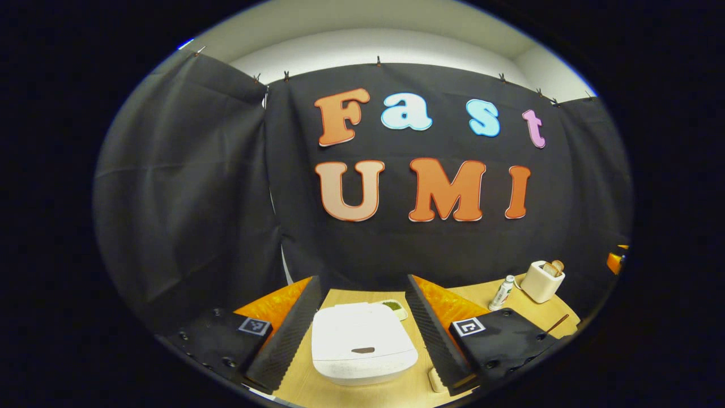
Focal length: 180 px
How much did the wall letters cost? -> Can't tell from the photo
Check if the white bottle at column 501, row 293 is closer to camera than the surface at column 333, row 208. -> yes
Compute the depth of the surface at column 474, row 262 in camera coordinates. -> approximately 29.4 inches
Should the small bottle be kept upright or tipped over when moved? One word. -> Upright
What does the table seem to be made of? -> It seems to be made of light-coloured wood.
